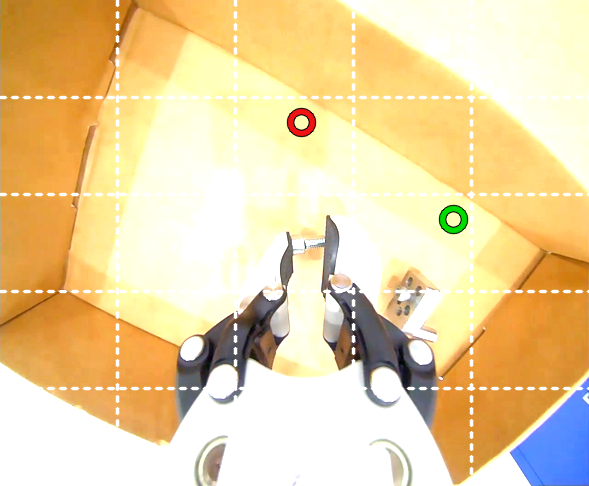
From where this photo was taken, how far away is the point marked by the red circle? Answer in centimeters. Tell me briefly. Approximately 13.0 centimetres.
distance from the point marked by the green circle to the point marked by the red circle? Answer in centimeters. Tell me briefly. The distance is about 11.8 centimetres.
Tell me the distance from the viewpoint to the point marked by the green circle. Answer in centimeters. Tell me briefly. 14.8 centimetres, roughly.
